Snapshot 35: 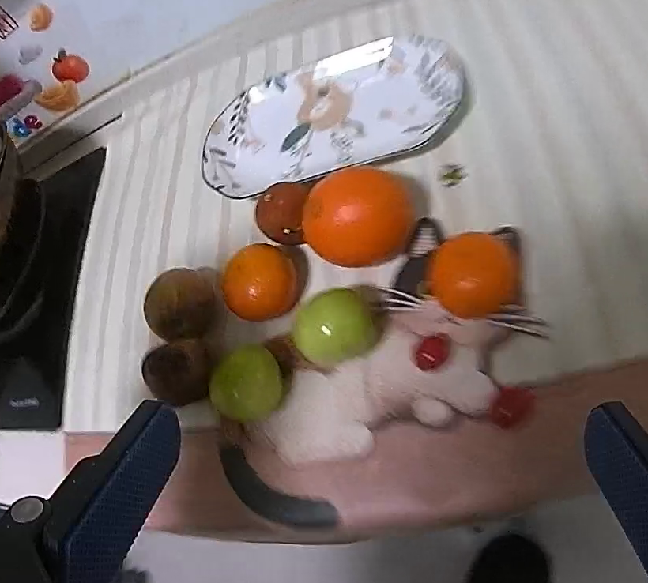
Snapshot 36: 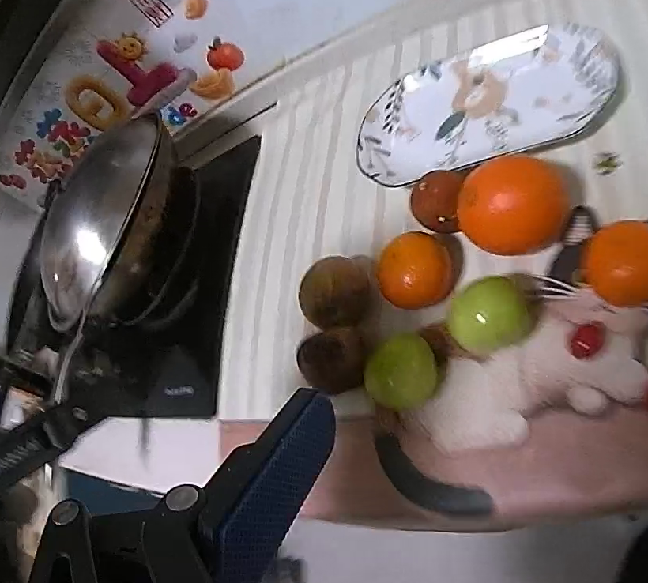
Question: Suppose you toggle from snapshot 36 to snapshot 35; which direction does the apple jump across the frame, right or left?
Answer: left

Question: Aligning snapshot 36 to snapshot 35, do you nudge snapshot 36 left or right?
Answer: left

